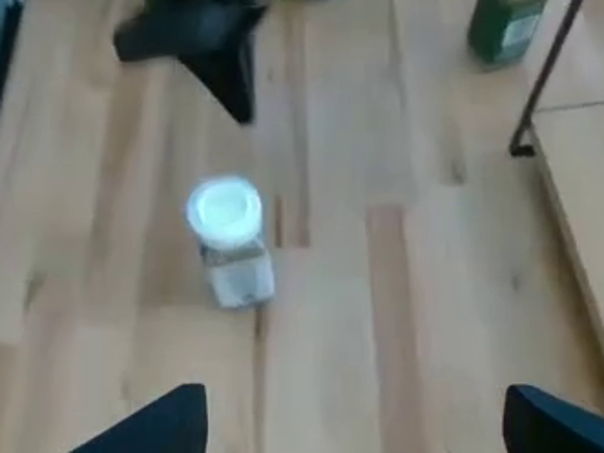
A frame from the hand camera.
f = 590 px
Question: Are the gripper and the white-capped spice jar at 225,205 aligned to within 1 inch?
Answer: no

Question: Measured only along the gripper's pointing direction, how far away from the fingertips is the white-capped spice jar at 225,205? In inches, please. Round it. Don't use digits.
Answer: ten inches

